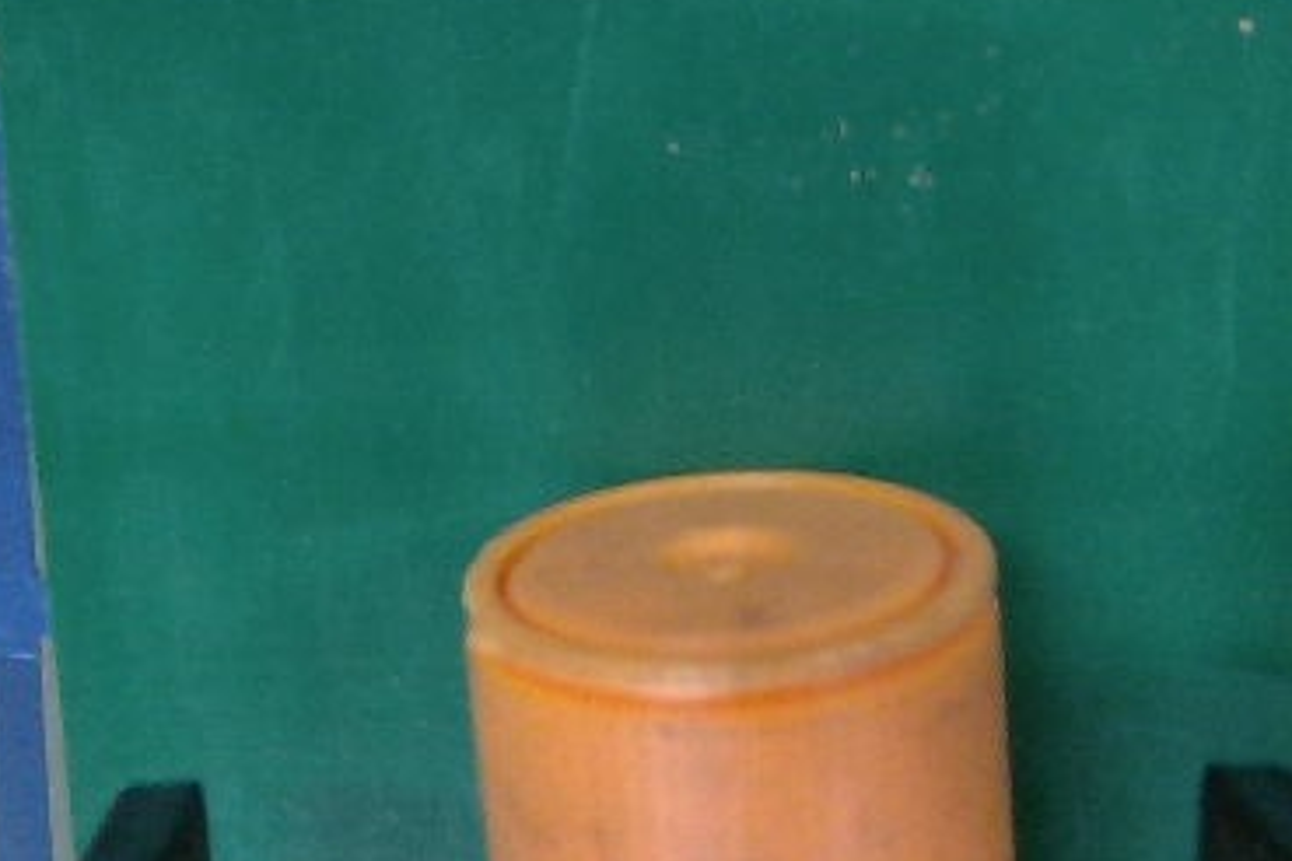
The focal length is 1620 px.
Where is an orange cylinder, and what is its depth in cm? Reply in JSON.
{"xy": [733, 666], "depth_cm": 12.8}
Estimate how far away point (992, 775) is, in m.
0.140
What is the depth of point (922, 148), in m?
0.146
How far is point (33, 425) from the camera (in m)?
0.161
